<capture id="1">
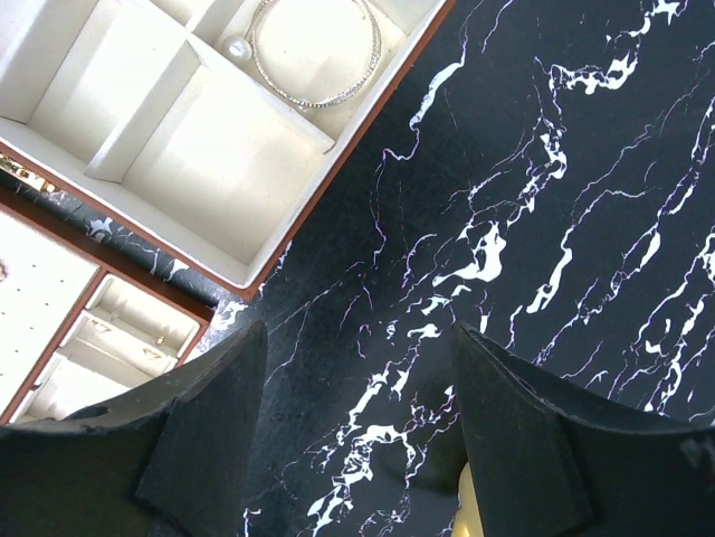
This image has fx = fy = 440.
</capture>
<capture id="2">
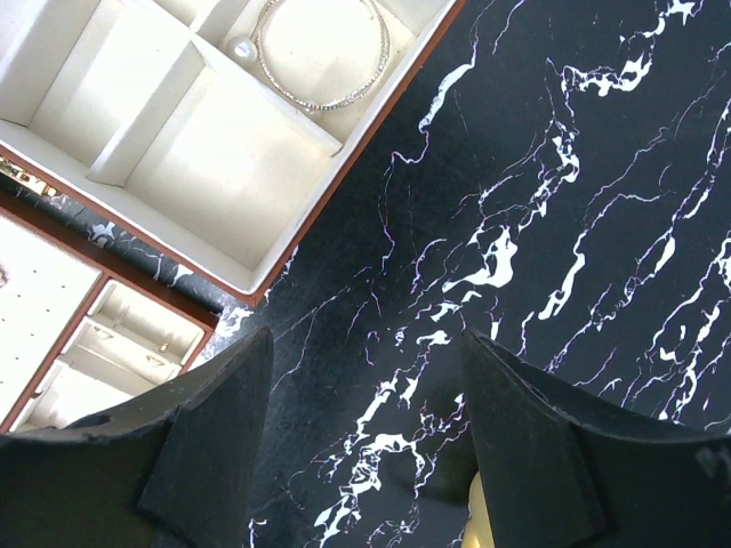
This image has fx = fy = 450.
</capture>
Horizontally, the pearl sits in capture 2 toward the left.
